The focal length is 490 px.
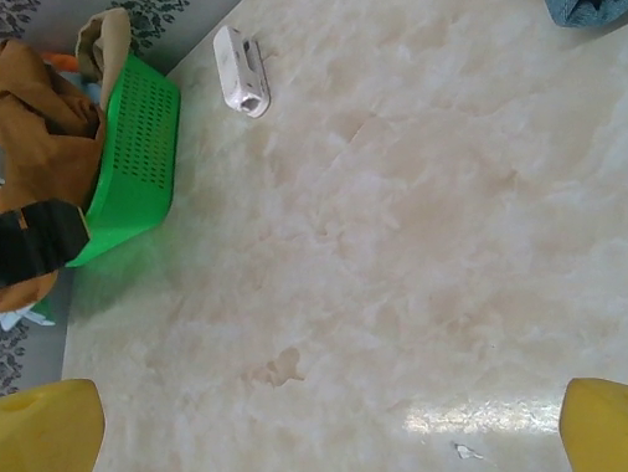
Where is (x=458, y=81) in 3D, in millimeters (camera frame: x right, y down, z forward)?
(96, -103, 318)

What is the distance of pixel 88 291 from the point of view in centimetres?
73.5

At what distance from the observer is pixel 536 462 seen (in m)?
0.238

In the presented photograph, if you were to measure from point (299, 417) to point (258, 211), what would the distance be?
0.185 m

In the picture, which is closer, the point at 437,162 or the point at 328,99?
the point at 437,162

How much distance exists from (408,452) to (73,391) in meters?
0.248

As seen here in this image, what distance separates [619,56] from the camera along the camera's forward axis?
9.63 inches

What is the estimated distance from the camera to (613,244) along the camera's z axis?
0.231 metres

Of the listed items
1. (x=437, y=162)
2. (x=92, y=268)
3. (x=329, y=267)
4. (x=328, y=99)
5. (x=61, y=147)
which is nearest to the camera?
(x=437, y=162)

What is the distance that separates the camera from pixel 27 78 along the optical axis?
0.505m

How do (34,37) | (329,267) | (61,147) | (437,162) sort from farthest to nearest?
(34,37)
(61,147)
(329,267)
(437,162)

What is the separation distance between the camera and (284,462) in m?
0.365

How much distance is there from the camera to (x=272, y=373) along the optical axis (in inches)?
15.55

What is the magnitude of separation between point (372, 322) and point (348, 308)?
0.082 ft

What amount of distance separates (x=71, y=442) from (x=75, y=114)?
1.622ft

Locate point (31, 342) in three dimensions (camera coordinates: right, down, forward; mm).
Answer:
(-454, 170, 799)

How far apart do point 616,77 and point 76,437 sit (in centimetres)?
27.9

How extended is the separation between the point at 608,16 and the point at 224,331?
376 mm

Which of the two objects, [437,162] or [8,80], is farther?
[8,80]

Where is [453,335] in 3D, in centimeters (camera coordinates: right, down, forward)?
(8.2, 5.8, 28.4)

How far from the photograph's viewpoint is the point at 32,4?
0.586 m

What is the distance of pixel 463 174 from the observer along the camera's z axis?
0.989 ft
